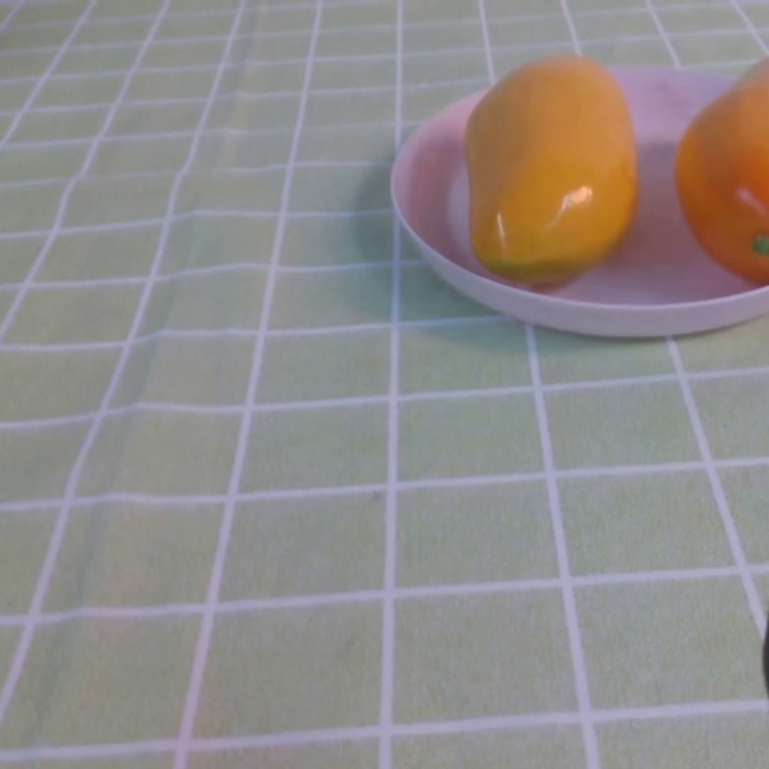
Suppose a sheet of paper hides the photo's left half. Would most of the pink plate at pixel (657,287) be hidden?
no
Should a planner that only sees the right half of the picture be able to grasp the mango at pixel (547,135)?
yes
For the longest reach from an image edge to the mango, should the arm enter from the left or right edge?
left
